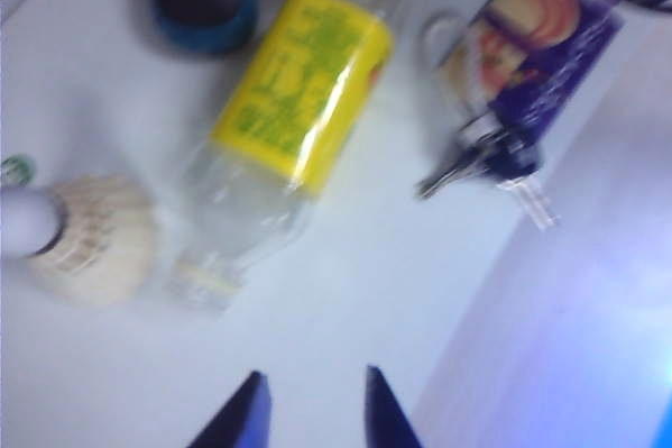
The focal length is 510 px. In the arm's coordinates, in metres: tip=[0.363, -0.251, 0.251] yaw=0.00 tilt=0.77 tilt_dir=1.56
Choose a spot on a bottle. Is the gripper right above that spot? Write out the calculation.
Bottle: pixel (260, 170)
Spot straight below the gripper: (343, 342)
Error right in the image ≈ -0.036 m
Error up in the image ≈ 0.071 m
Image right, in the arm's axes = (cos(yaw), sin(yaw)) = (cos(0.00), sin(0.00)) = (1.000, 0.000)
Image up, in the arm's axes = (-sin(yaw), cos(yaw)) = (0.000, 1.000)
Move = error right × image right + error up × image up = -0.036 × (1.000, 0.000) + 0.071 × (0.000, 1.000) = (-0.036, 0.071) m
Goal = tip + move = (0.363, -0.251) + (-0.036, 0.071) = (0.327, -0.180) m
Length of the move = √((-0.036)² + 0.071²) = 0.080 m
Lined up (within 0.02 m)? 0.080 ≥ 0.02, so no
